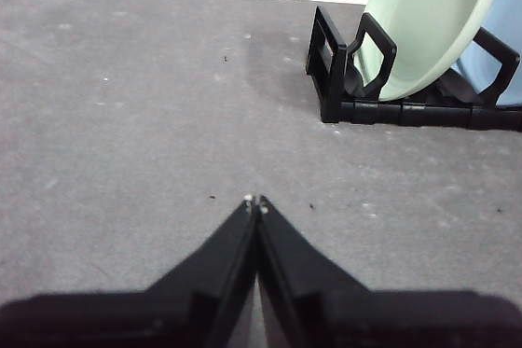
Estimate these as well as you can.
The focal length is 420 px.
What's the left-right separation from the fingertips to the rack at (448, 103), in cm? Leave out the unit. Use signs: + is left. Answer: -19.7
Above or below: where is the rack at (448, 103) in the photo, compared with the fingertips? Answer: above
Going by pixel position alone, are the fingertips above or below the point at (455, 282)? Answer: above
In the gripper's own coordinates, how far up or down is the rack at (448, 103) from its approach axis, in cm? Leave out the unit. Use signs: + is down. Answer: 6.0
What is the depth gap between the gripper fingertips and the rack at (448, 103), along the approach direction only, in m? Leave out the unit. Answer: 0.301
